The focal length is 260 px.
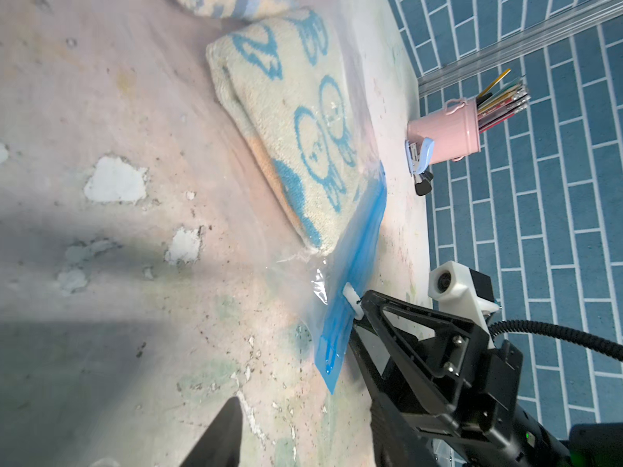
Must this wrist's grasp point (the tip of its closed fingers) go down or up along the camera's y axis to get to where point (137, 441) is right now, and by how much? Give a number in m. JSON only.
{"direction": "down", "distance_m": 0.018}

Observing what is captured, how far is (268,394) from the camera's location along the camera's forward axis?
152mm

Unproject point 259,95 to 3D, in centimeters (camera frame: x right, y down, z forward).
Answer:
(-2.8, -6.8, 14.4)

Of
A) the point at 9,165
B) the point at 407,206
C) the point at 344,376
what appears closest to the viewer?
the point at 9,165

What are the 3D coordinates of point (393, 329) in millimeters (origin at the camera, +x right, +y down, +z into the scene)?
(61, 68, 193)

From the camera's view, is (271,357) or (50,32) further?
(271,357)

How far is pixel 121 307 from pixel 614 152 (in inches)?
31.09

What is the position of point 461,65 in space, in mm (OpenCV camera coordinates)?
(372, -388, 679)

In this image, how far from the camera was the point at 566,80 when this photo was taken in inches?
22.74

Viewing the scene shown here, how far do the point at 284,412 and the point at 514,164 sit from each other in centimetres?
69.3

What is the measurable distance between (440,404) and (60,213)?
0.206m

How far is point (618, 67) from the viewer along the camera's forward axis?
537 millimetres

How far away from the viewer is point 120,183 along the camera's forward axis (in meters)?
0.103

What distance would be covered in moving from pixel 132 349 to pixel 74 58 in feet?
0.335

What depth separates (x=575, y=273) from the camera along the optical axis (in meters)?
0.515

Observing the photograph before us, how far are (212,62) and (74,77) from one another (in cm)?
5.8

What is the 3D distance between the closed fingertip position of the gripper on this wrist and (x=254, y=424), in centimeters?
7.3

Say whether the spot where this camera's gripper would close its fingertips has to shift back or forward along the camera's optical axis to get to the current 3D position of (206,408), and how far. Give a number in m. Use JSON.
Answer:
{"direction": "forward", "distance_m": 0.028}

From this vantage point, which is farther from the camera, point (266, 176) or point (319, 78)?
point (319, 78)

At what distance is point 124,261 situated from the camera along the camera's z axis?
0.101 metres

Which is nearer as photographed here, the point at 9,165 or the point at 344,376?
the point at 9,165

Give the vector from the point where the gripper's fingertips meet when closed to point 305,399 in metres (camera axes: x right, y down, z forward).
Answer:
(-0.003, 0.055, 0.088)

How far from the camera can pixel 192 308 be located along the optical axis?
0.120 meters

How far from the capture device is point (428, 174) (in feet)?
1.810

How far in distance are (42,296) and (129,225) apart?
34mm

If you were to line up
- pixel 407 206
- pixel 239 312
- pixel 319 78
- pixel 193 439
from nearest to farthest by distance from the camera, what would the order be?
pixel 193 439 < pixel 239 312 < pixel 319 78 < pixel 407 206

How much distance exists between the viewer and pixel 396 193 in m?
0.427
